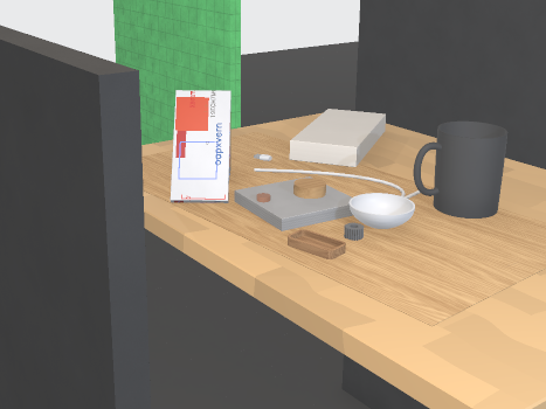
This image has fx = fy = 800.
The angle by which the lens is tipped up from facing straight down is 70°.
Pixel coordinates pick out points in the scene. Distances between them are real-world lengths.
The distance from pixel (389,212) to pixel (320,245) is 149 mm.
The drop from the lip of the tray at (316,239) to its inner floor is 8 mm.
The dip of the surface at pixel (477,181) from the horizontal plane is 89°.
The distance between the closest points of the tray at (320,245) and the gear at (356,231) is 31 mm.
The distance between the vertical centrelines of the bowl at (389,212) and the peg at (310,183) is 117 mm.
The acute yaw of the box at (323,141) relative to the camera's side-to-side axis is 71°.
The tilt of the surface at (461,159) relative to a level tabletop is 89°.
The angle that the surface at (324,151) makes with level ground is 90°.
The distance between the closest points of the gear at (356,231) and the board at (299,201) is 49 mm.
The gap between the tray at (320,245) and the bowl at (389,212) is 63 mm.
